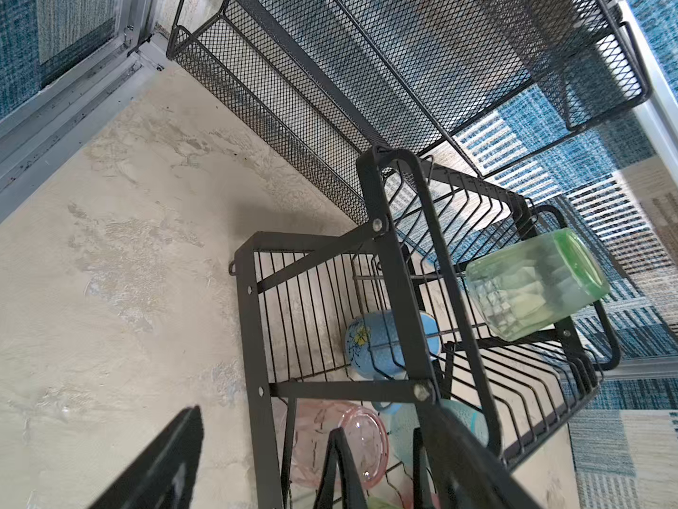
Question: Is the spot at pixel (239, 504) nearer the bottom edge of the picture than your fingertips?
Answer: Yes.

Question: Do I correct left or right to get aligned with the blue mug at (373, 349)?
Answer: From the hand's current position, the blue mug at (373, 349) is to the right.

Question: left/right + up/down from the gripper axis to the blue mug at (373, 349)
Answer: Aligning the claw with the blue mug at (373, 349) in the gripper frame takes 2.7in to the right and 7.9in down.

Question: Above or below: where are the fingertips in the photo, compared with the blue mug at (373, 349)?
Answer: In the photo, the fingertips are below the blue mug at (373, 349).

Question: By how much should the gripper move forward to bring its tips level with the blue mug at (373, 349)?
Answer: The approach-axis offset between the TCP and the blue mug at (373, 349) is 9.4in.

